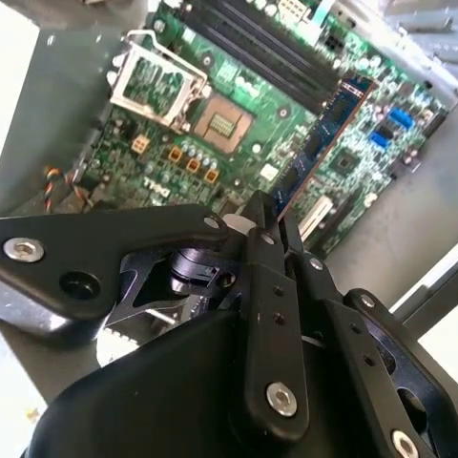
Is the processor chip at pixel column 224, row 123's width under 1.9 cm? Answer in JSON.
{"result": false}
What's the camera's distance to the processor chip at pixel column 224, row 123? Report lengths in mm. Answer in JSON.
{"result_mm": 326}
